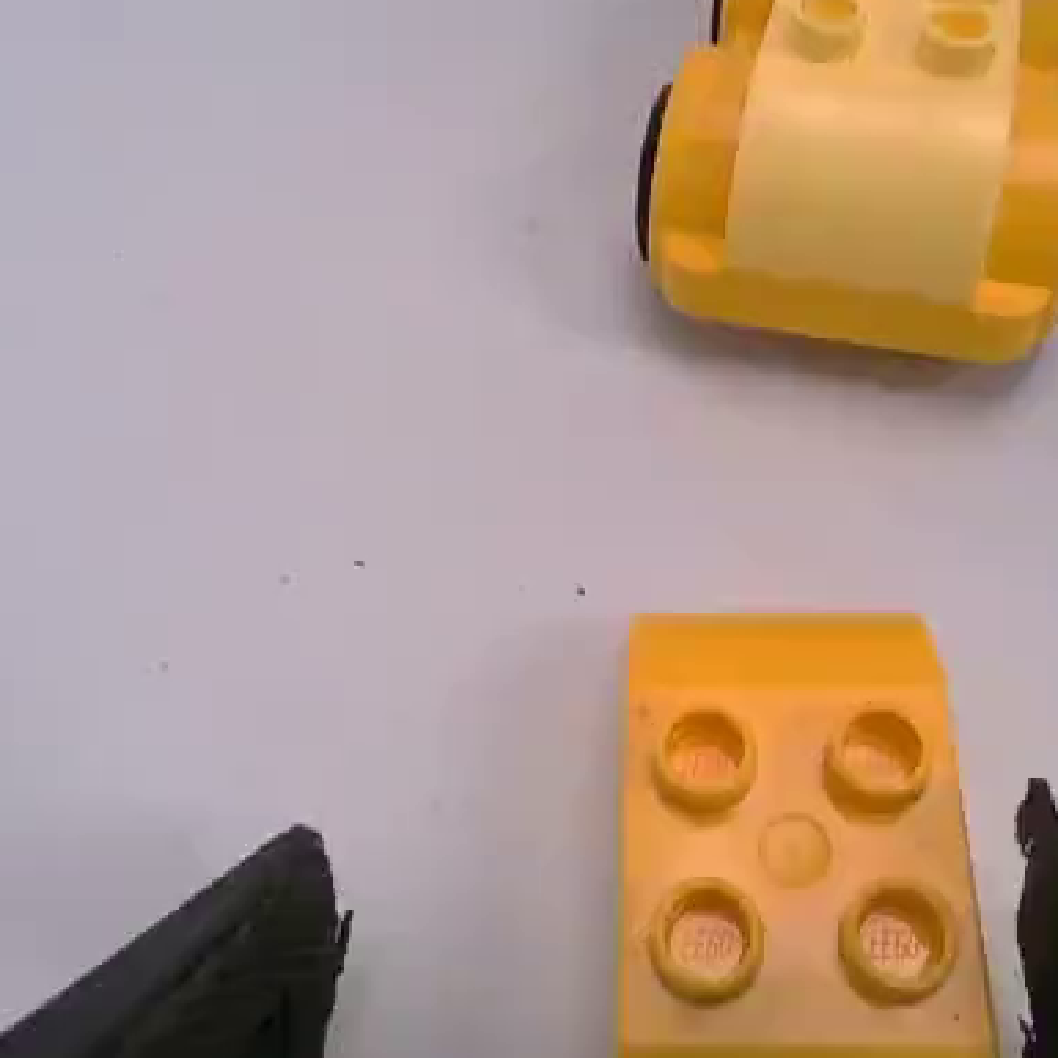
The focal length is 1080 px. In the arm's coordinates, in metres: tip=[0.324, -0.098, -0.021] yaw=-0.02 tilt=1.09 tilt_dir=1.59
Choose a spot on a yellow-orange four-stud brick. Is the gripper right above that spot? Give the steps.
Yellow-orange four-stud brick: at (795, 847)
Going straight down, the gripper lands at: (680, 880)
Offset right in the picture ≈ 0.010 m
Offset up in the picture ≈ 0.002 m
Picture right, in the arm's axes = (cos(yaw), sin(yaw)) = (cos(-0.02), sin(-0.02)) = (1.000, -0.020)
Picture up, in the arm's axes = (-sin(yaw), cos(yaw)) = (0.020, 1.000)
Move = offset right × picture right + offset up × picture up = 0.010 × (1.000, -0.020) + 0.002 × (0.020, 1.000) = (0.010, 0.002) m
Target = tip + move = (0.324, -0.098) + (0.010, 0.002) = (0.334, -0.096) m
Distance to move = √(0.010² + 0.002²) = 0.010 m
Lined up (within 0.02 m)? 0.010 < 0.02, so yes
